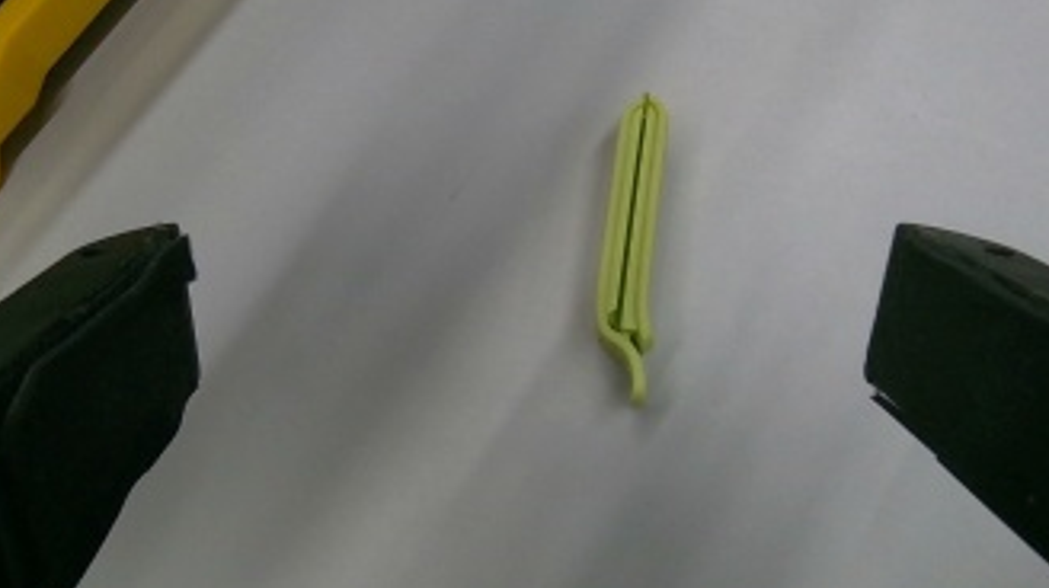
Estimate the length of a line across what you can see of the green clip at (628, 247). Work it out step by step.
Physical size ~ 1.1 cm
Endpoints: (602, 246), (653, 249)
Size in pixels = sqrt((653 - 602)**2 + (249 - 246)**2) = 51 px
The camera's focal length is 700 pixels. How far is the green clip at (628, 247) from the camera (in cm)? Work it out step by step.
Distance = focal length * physical size / size in pixels = 700 * 1.1 / 51 = 15.1 cm
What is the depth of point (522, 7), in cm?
18.3
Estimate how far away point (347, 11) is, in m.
0.193
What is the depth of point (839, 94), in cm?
15.9
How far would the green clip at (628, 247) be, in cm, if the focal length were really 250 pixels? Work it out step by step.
Distance = focal length * physical size / size in pixels = 250 * 1.1 / 51 = 5.4 cm
